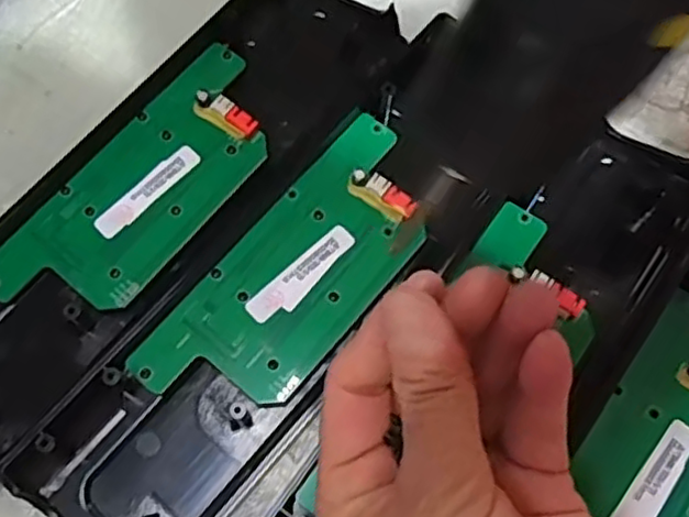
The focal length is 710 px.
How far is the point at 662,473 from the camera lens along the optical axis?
0.814ft

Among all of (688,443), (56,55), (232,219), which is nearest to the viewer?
(688,443)

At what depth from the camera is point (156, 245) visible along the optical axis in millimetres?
273

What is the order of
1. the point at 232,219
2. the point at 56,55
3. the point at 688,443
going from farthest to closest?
1. the point at 56,55
2. the point at 232,219
3. the point at 688,443

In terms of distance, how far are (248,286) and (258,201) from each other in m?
0.04

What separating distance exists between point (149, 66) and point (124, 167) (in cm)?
5.2

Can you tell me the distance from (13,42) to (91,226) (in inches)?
4.17

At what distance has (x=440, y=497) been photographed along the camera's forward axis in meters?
0.16

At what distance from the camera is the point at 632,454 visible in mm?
250

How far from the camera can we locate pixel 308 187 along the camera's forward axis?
0.28 metres

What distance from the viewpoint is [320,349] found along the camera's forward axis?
0.26 m

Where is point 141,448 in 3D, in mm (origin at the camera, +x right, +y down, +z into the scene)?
(-74, 69, 253)

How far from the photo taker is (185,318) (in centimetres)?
26.4

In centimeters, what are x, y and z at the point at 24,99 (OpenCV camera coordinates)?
(-14.0, -7.0, 30.4)

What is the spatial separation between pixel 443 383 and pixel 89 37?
0.24 meters

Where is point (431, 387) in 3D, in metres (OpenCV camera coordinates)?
(0.021, 0.031, 0.170)

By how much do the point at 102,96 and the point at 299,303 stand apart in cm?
12.8

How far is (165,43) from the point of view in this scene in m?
0.31

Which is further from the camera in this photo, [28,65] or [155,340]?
[28,65]

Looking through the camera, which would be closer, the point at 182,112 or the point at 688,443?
the point at 688,443

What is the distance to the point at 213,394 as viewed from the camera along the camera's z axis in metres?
0.26

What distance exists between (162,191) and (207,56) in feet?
0.21
